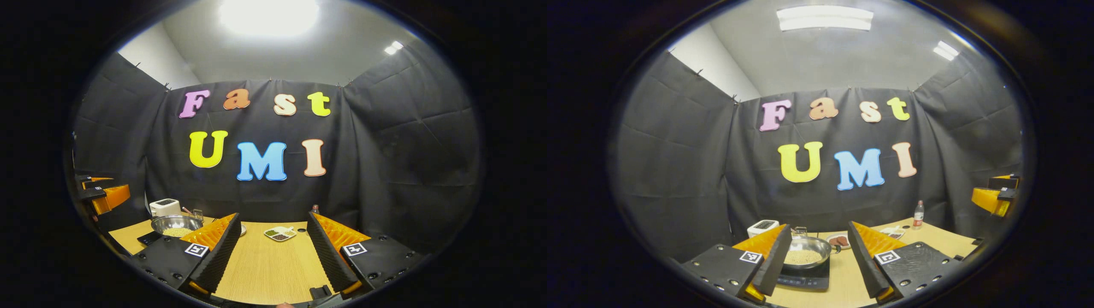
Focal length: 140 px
Query: Which one is farther, camera-wise: the white toaster seen at (763, 226) or the spot at (829, 196)?
Result: spot at (829, 196)
Query: Which one is farther, camera-wise: the small plate seen at (839, 240) or the spot at (855, 184)?
Result: spot at (855, 184)
Query: Which one is farther, camera-wise: the spot at (901, 81) or the bottle seen at (918, 215)?
Result: spot at (901, 81)
Query: Which one is farther, camera-wise: the spot at (861, 106) or the spot at (772, 78)?
Result: spot at (772, 78)
